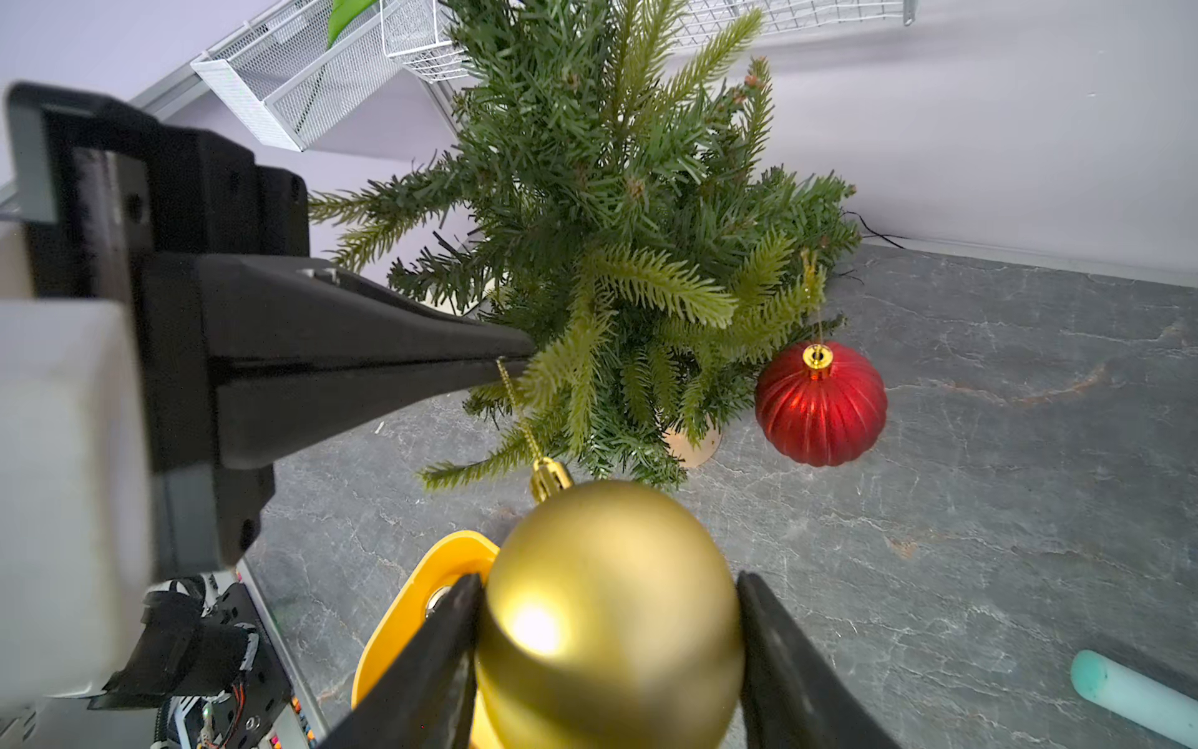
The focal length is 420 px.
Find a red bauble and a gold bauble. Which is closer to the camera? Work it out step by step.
Red bauble: at (821, 401), depth ≈ 17.9 cm
Gold bauble: at (609, 625), depth ≈ 7.1 cm
Comparison: 7.1 < 17.9
Answer: gold bauble
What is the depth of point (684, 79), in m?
0.21
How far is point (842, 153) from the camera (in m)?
0.46
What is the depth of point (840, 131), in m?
0.45
